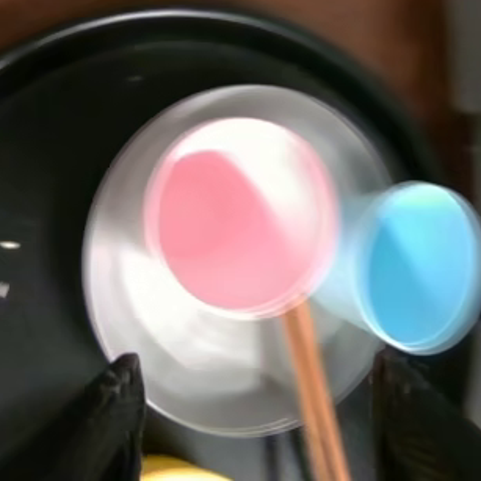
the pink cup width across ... 0.081m
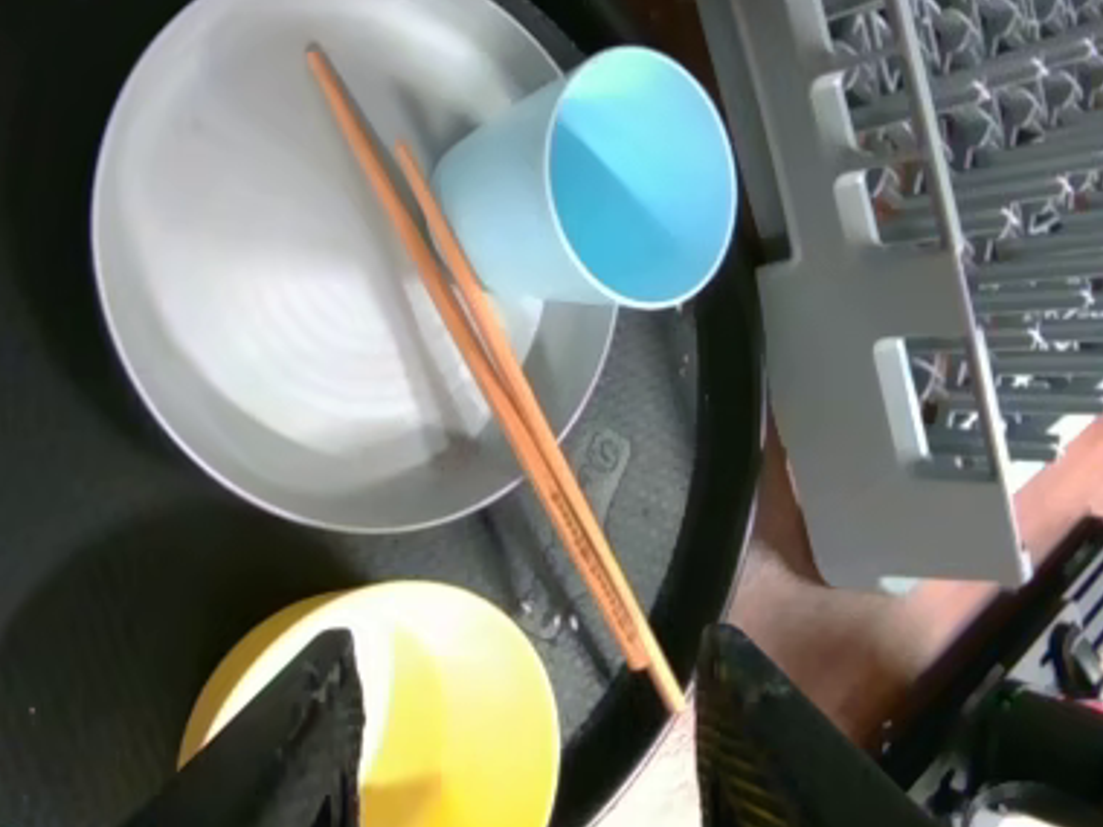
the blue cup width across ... 0.091m
